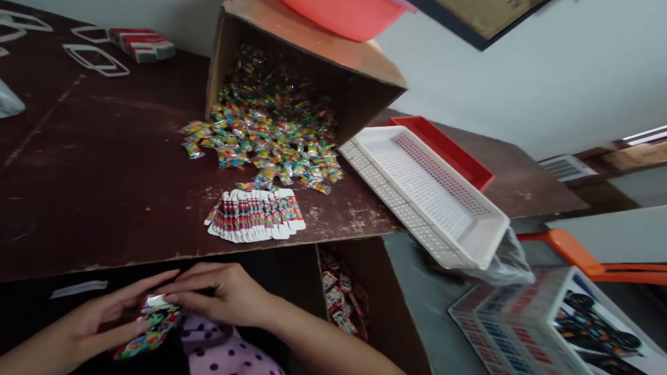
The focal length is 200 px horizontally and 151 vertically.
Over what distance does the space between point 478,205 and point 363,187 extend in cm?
52.2

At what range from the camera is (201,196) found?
369 millimetres

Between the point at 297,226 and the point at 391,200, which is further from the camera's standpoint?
the point at 391,200

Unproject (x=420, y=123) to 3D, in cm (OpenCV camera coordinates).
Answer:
(47.2, -48.1, 119.1)

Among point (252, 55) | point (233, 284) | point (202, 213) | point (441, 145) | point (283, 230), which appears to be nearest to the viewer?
point (233, 284)

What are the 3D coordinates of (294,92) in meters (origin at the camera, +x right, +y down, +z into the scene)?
(-0.137, -0.443, 0.650)

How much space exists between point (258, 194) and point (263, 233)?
0.115 meters

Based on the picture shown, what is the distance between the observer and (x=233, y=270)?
0.802ft

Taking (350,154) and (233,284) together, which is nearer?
(233,284)

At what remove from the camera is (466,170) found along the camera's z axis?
1.251 metres

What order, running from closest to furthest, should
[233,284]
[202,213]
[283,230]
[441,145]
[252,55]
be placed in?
1. [233,284]
2. [202,213]
3. [283,230]
4. [252,55]
5. [441,145]

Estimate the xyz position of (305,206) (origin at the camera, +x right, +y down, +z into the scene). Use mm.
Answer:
(-73, 63, 502)

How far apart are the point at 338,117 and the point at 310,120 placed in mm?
107

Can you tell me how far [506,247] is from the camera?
158.5 cm

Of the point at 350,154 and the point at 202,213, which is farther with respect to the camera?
the point at 350,154

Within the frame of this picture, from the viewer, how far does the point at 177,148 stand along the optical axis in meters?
0.388

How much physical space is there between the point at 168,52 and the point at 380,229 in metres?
0.944

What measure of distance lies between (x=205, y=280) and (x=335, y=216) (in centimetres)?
35.3

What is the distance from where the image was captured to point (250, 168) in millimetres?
464

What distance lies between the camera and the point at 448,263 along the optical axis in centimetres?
63.2

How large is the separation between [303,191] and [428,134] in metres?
1.014

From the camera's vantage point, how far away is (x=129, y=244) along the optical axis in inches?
10.51

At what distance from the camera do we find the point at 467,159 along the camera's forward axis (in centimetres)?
122.5
